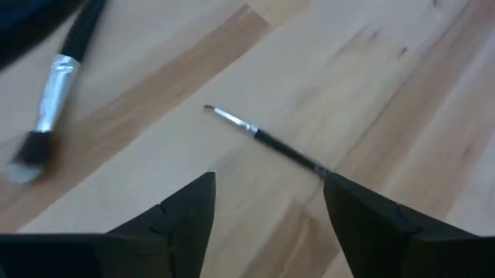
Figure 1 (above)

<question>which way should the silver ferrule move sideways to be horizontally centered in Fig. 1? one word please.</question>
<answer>Right</answer>
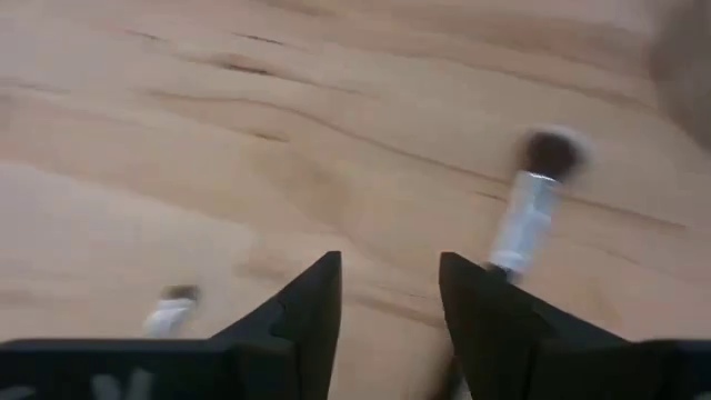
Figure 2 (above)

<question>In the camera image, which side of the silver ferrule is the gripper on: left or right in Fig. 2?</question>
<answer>Left</answer>
